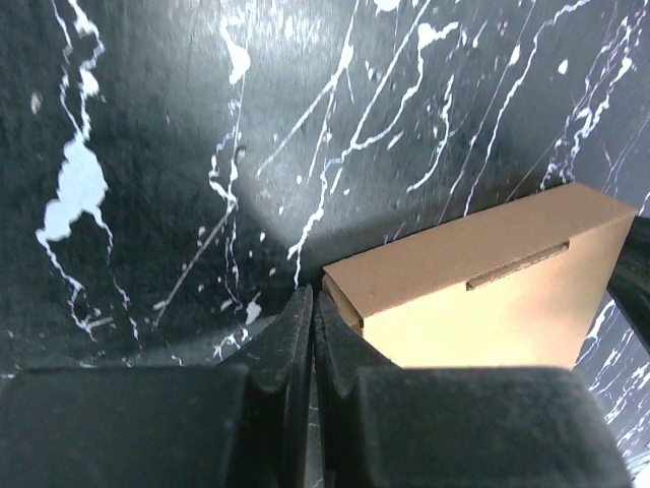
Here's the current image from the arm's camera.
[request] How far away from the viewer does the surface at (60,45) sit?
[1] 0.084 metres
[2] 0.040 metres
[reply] [1] 0.084 metres
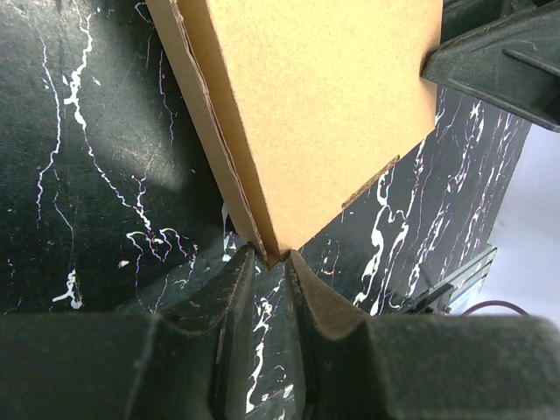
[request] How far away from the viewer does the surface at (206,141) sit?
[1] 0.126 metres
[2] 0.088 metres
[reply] [1] 0.126 metres
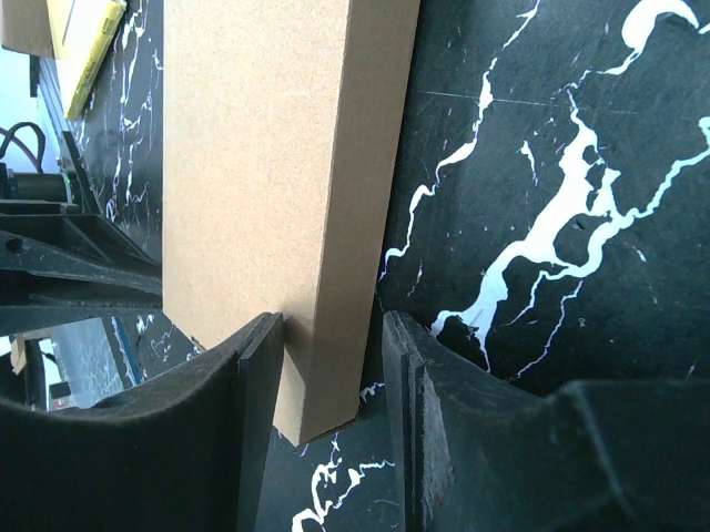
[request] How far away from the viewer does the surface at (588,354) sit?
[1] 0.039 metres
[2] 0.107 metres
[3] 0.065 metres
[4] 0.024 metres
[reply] [2] 0.107 metres
